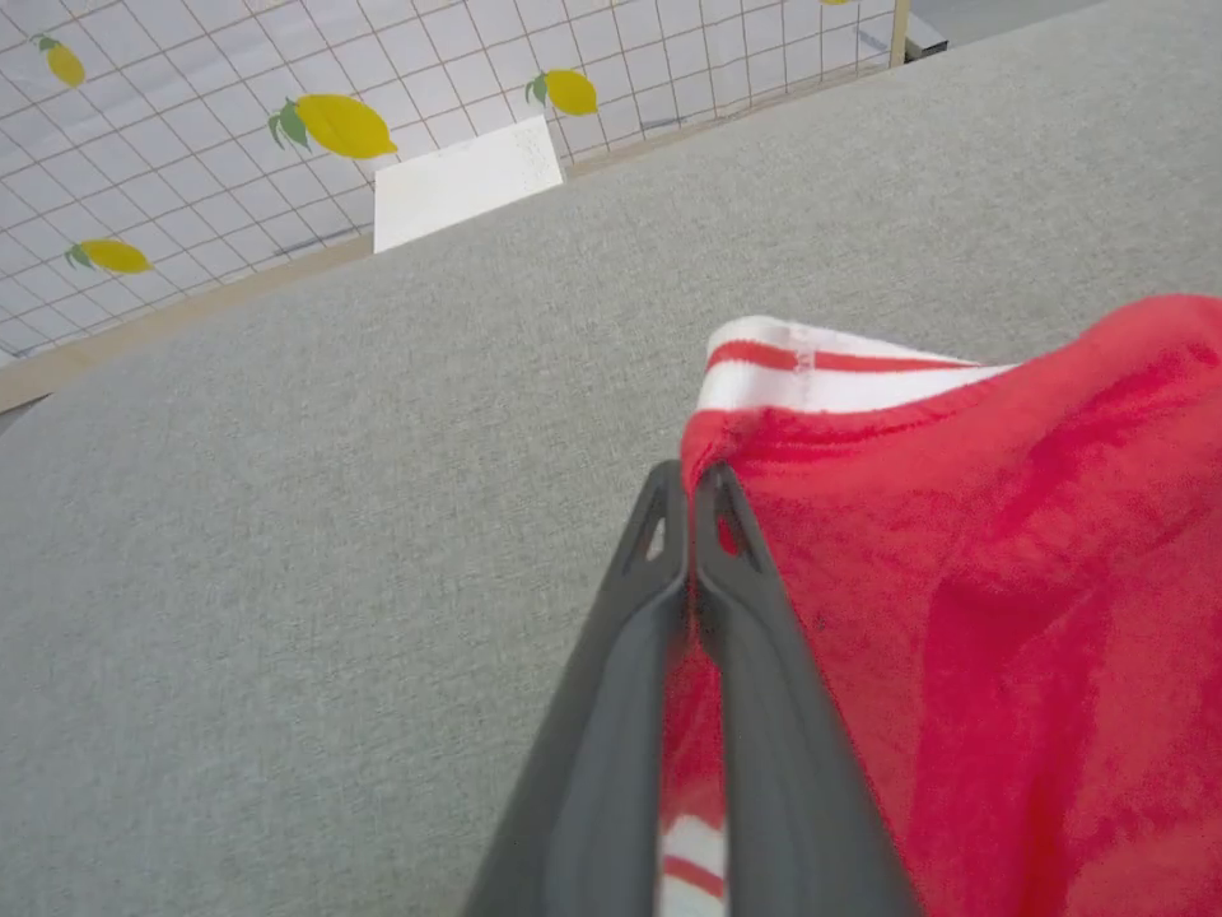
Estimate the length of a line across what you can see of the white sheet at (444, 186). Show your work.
Real size ≈ 21.9 cm
Endpoints: (374, 213), (553, 146)
Apparent size = √((553 − 374)² + (213 − 146)²) = 191 px
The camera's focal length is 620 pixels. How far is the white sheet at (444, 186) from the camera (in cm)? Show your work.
Depth = focal length × real size ÷ apparent size = 620 × 21.9 ÷ 191 = 71.1 cm
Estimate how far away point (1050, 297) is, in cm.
21.0
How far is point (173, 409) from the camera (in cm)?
27.7
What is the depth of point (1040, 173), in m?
0.243
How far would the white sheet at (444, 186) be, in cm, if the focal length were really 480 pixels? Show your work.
Depth = focal length × real size ÷ apparent size = 480 × 21.9 ÷ 191 = 55.0 cm
